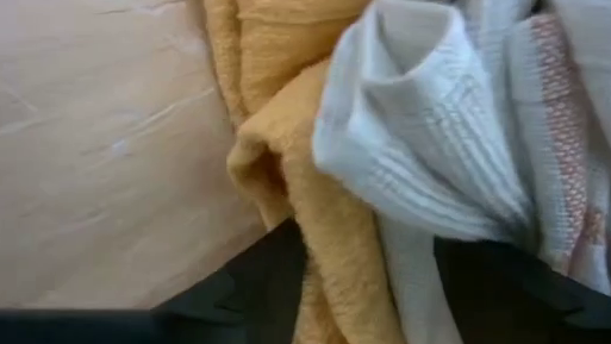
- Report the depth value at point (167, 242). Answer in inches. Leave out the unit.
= 4.0
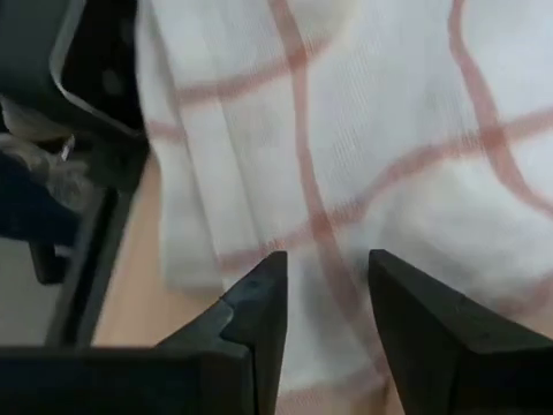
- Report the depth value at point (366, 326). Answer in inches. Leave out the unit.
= 4.3
